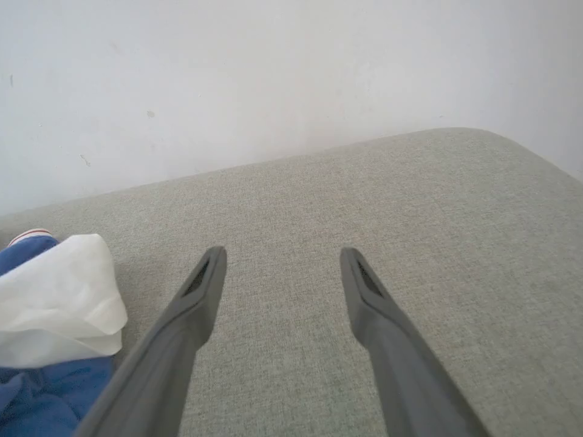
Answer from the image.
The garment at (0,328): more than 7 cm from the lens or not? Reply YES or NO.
YES
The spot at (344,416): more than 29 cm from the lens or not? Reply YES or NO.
NO
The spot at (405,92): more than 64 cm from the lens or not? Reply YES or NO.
NO
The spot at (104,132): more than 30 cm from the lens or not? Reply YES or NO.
YES
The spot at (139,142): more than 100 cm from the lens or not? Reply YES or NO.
NO
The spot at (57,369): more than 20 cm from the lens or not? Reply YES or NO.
NO
